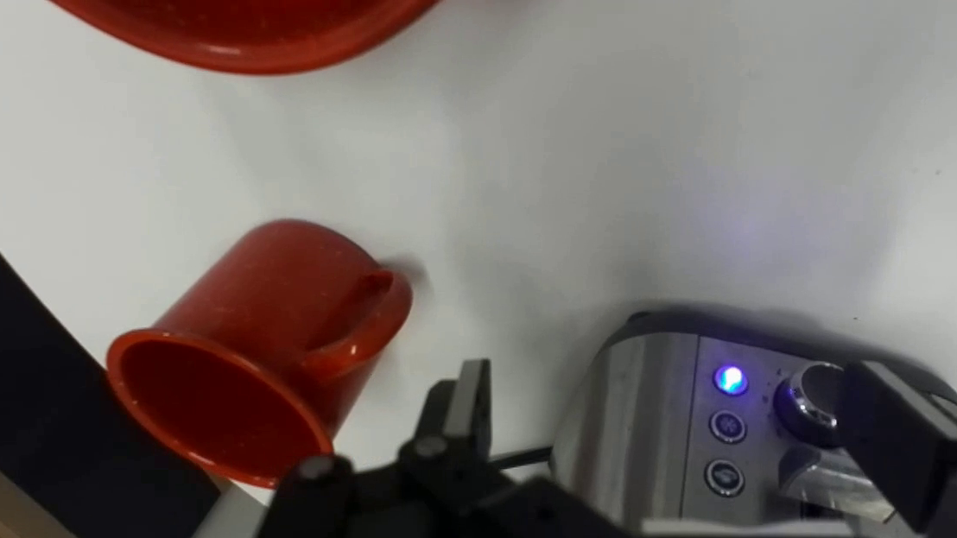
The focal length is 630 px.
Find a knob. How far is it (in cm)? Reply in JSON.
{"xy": [805, 402], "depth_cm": 18.8}
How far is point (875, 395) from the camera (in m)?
0.14
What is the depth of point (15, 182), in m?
0.29
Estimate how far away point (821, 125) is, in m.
0.18
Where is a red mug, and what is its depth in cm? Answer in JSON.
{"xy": [270, 320], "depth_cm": 22.4}
